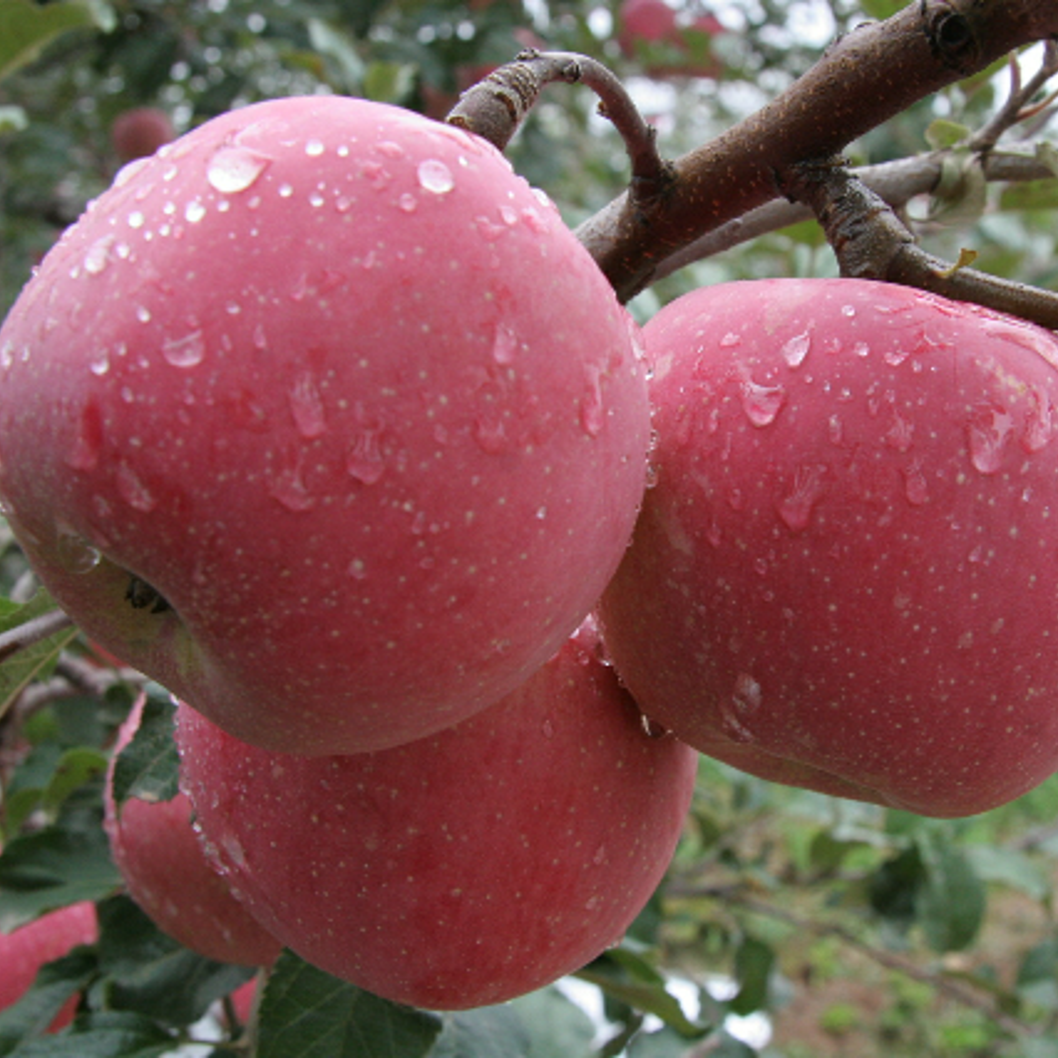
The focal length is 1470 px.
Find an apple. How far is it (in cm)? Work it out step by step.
Location: (319, 425)
Endpoints: (36, 276), (607, 574)
Span in pixels = sqrt((607 - 36)^2 + (574 - 276)^2) = 644 px
Actual span ≈ 7.8 cm
Depth = focal length * actual span / span in pixels = 1470 * 7.8 / 644 = 17.8 cm
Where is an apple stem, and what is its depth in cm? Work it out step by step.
Location: (562, 68)
Endpoints: (473, 85), (669, 167)
Span in pixels = sqrt((669 - 473)^2 + (167 - 85)^2) = 212 px
Actual span ≈ 3.1 cm
Depth = focal length * actual span / span in pixels = 1470 * 3.1 / 212 = 21.5 cm
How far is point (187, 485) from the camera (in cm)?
17.1
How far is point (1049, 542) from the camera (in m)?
0.208
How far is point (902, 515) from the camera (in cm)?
20.5
